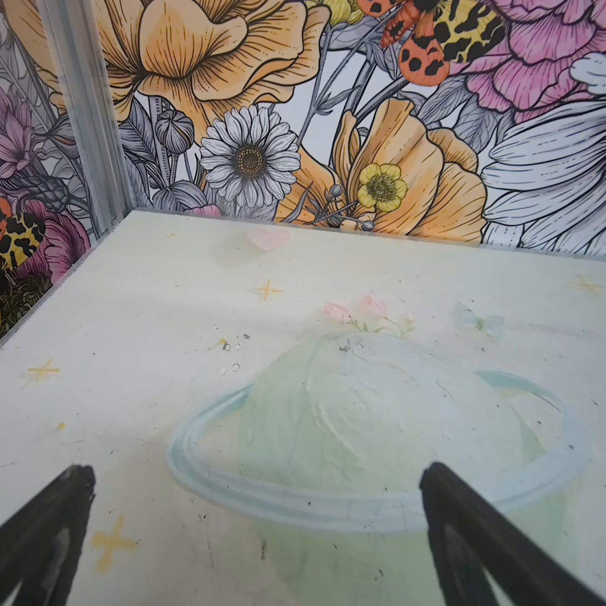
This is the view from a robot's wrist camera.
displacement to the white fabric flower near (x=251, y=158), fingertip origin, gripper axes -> Left 0.3 cm / up 3.5 cm / forward 40.2 cm
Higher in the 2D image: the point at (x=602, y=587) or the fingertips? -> The fingertips
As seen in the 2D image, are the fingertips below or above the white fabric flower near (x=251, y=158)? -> Below
